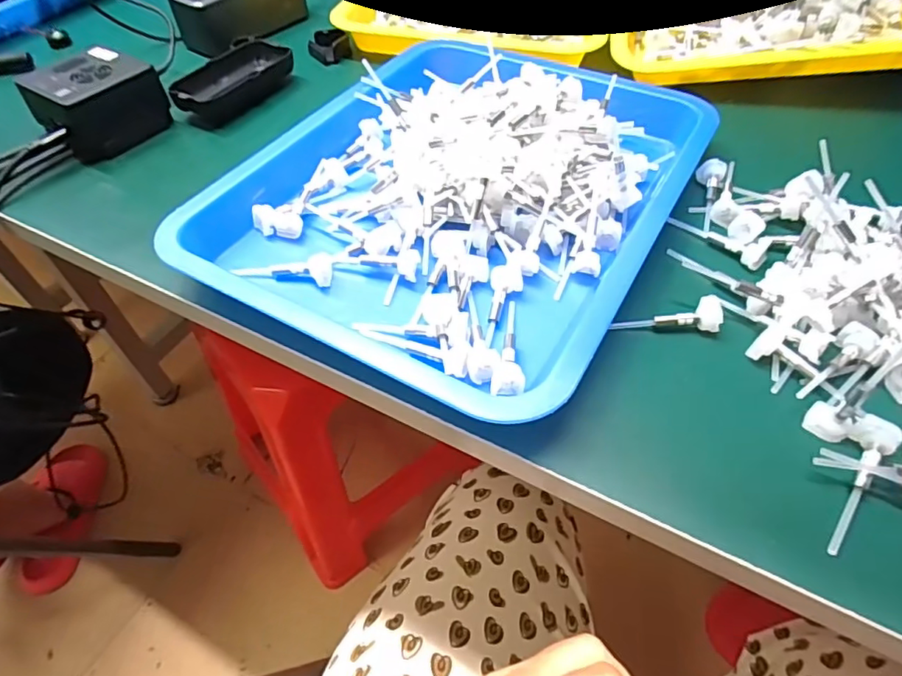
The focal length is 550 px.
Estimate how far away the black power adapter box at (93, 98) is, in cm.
43.5
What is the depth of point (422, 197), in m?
0.346
